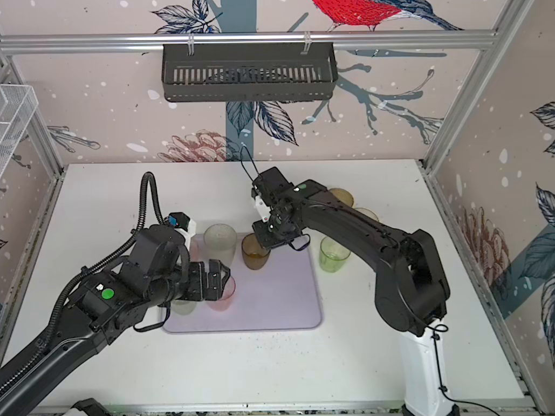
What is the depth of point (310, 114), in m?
1.142
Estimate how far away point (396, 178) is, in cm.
118.7
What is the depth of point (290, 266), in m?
0.991
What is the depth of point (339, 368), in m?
0.842
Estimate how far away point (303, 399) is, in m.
0.810
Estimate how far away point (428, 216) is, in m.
1.109
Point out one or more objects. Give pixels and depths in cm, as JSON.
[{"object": "aluminium frame top rail", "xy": [5, 38], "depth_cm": 93.7}, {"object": "black hanging wire basket", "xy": [189, 75], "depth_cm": 94.7}]
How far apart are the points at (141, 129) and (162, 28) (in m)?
0.312
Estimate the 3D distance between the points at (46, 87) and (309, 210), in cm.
80.1
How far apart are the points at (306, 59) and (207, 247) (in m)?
0.509
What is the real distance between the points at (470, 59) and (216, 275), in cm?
87.0
